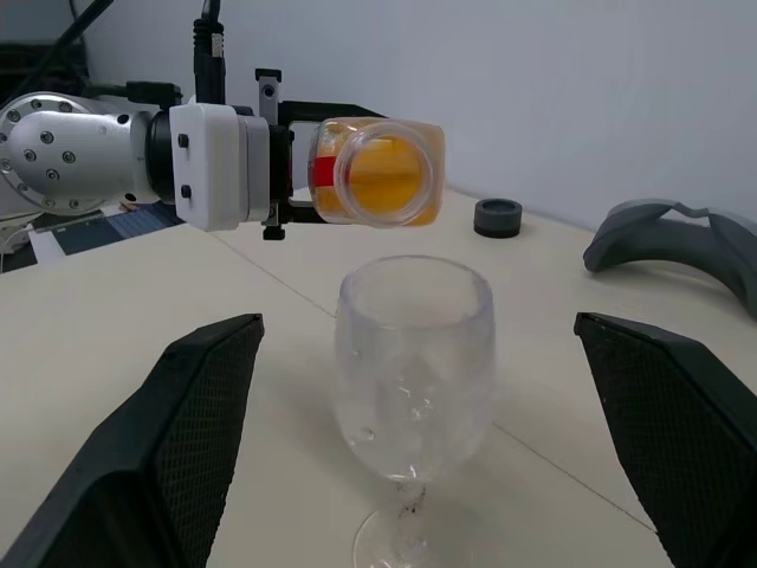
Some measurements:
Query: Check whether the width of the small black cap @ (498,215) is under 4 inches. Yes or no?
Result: yes
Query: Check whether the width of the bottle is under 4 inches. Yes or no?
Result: yes
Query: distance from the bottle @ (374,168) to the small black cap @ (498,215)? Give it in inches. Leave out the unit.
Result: 18.4
